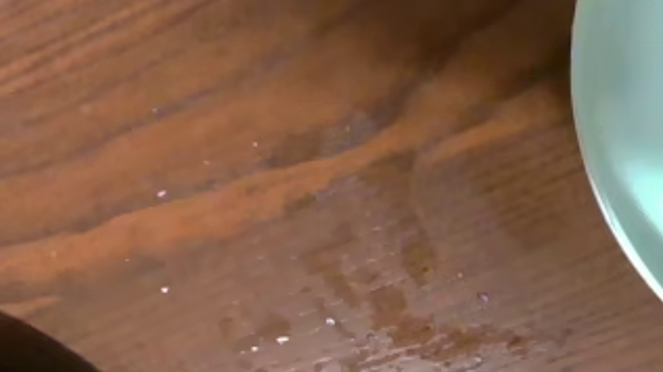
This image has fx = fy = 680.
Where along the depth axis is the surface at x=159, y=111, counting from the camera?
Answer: It's roughly 24.0cm from the lens.
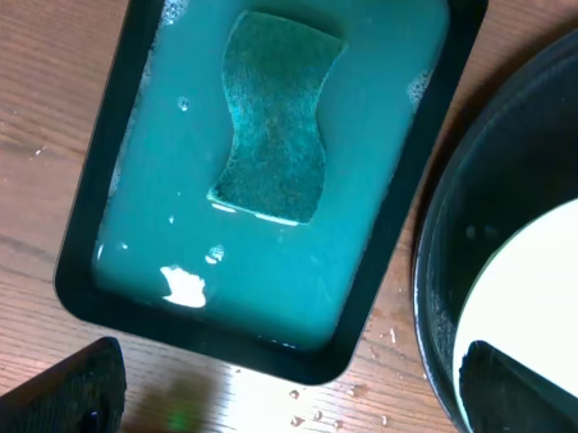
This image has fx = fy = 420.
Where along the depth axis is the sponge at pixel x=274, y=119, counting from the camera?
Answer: It's roughly 24.7cm from the lens.
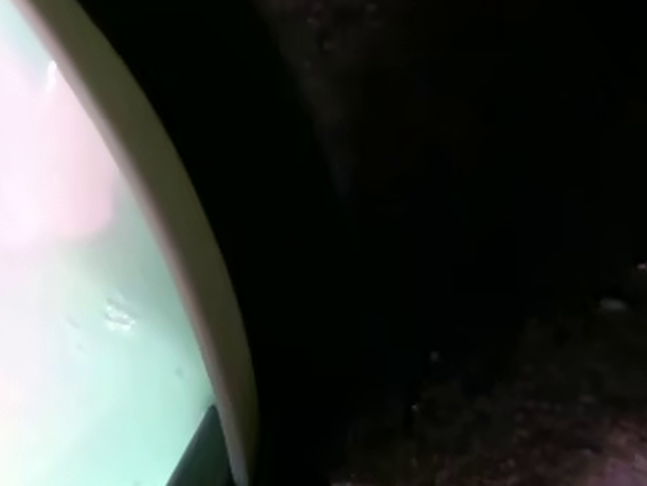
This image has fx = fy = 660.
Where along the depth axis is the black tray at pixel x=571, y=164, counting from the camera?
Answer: It's roughly 7.3cm from the lens.
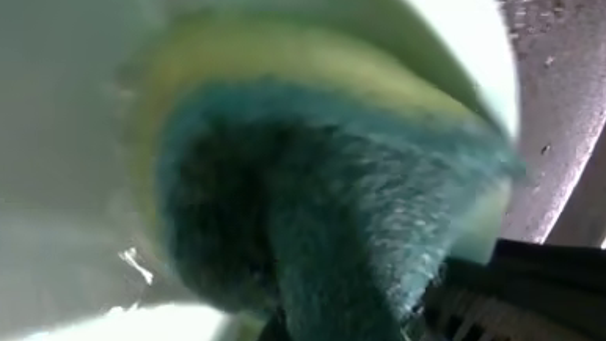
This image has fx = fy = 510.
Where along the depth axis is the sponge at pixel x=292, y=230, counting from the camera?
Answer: It's roughly 8.0cm from the lens.
